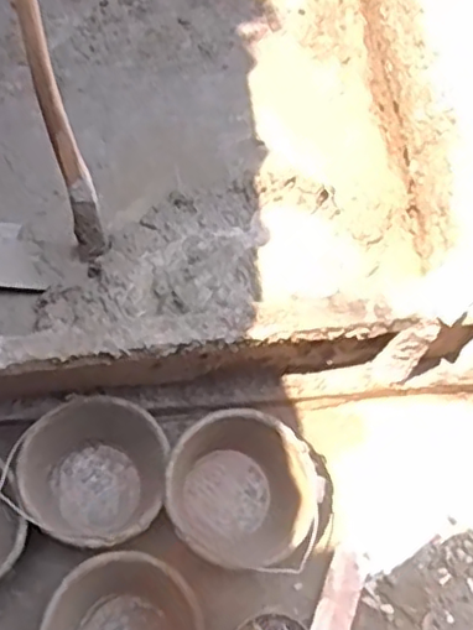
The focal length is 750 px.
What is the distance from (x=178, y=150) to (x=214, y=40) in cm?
27.7

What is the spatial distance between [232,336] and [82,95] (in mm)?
788

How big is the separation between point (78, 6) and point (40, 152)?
1.211 feet

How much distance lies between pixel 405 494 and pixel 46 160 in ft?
3.066

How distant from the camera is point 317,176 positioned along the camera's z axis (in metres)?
1.512

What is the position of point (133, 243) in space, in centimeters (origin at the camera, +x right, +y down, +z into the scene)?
(-19.1, -13.3, 137.6)

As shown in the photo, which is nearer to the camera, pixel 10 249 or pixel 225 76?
pixel 10 249

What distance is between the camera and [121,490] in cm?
132.6

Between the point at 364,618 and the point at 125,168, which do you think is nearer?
the point at 364,618

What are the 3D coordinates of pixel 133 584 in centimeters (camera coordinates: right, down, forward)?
(-17.3, 44.9, 126.2)

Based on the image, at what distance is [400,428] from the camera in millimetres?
1401

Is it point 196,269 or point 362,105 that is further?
point 362,105

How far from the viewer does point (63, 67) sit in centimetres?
159.7

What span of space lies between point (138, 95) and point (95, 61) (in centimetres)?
12.3

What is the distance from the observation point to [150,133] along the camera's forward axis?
157.5 centimetres

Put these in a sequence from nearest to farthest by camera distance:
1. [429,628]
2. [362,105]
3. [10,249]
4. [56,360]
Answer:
1. [56,360]
2. [429,628]
3. [10,249]
4. [362,105]

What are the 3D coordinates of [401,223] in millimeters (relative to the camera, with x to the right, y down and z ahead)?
(305, -171, 1430)

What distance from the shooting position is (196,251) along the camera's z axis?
1.366 metres

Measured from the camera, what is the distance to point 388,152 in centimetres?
151.5

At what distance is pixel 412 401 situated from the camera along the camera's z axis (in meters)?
1.411

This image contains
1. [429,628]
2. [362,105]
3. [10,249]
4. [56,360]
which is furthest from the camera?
[362,105]

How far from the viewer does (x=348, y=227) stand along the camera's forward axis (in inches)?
56.11

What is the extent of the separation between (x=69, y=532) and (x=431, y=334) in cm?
62.1
